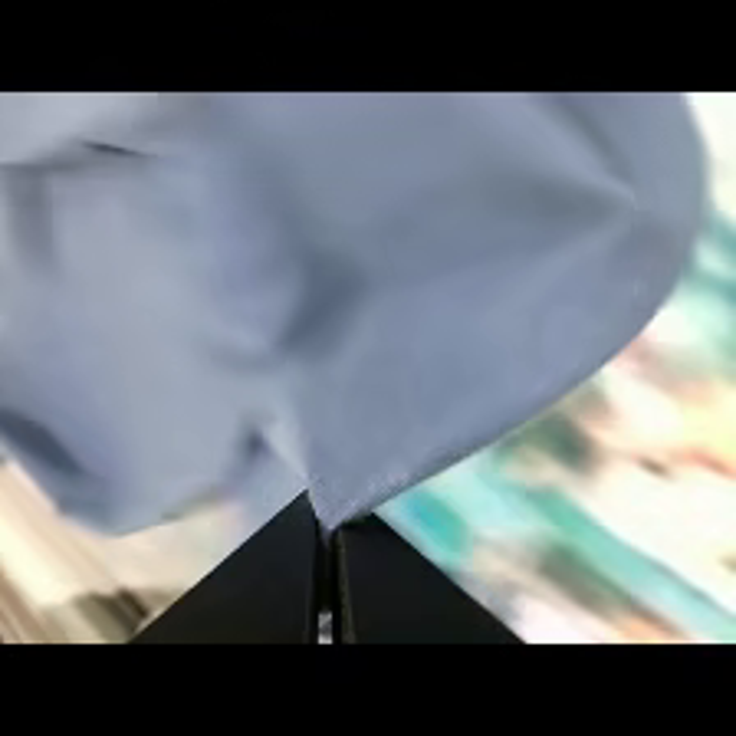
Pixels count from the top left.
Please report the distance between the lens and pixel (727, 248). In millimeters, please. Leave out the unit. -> 182
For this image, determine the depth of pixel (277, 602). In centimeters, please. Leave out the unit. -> 13.2
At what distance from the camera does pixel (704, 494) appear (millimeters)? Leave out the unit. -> 193
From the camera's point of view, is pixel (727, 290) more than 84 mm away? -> yep
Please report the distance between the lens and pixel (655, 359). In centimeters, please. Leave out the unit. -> 19.8
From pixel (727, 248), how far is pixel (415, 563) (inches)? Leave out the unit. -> 4.3
